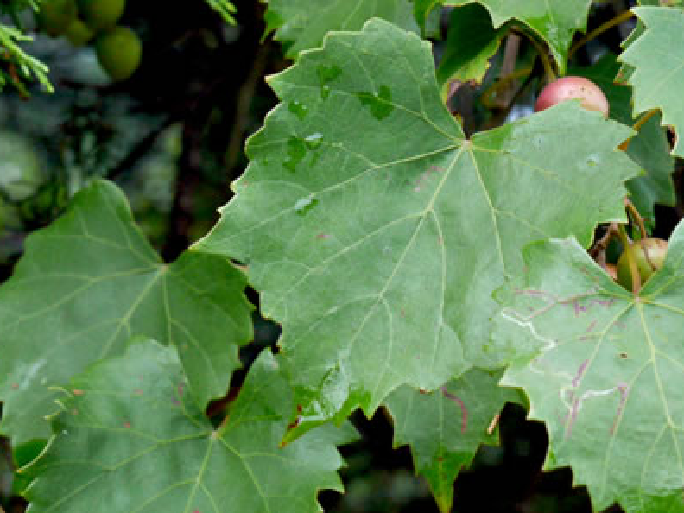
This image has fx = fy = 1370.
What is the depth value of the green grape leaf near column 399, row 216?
37.1 cm.
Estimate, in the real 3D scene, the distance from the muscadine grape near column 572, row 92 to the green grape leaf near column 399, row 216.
5.8 cm.
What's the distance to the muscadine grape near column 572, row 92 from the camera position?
37.0 cm.
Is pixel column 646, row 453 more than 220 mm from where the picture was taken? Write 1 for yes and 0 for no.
1
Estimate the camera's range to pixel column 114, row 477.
40.9 cm.
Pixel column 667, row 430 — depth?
34.5 cm.
